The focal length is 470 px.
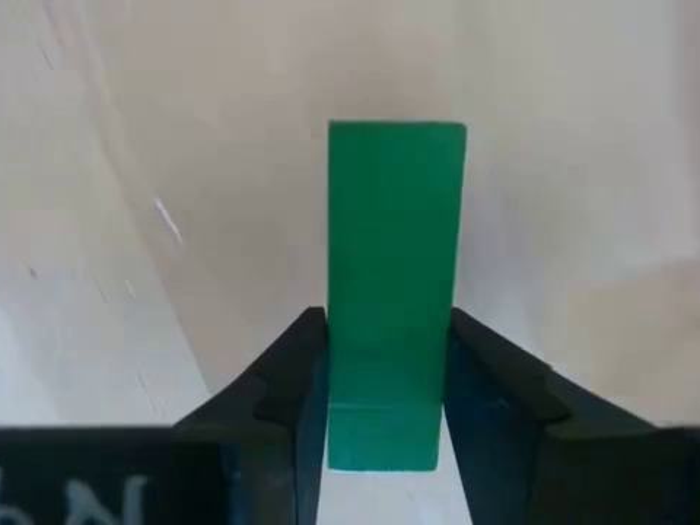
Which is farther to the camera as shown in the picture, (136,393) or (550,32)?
(136,393)

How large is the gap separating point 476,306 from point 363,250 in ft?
0.165

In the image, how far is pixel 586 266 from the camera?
5.02 inches

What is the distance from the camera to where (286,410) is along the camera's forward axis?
0.064 metres

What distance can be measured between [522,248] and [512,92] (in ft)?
0.130

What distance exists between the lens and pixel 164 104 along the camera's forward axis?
0.117m

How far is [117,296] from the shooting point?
0.428ft

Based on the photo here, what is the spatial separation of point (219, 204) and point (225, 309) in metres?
0.030

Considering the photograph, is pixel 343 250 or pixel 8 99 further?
pixel 8 99

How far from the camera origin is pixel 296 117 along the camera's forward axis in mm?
117

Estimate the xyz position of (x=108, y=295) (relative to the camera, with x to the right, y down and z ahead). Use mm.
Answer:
(-68, 9, 130)

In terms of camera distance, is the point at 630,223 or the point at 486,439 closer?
the point at 486,439

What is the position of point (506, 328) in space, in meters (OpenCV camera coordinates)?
(0.043, 0.018, 0.132)

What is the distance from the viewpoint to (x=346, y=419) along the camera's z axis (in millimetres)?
103

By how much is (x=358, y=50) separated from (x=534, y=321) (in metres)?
0.085

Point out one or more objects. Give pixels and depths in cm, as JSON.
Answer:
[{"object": "green block", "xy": [395, 263], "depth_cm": 9.5}]

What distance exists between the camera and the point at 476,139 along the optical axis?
0.119 m

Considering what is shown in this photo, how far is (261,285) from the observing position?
12.9 cm
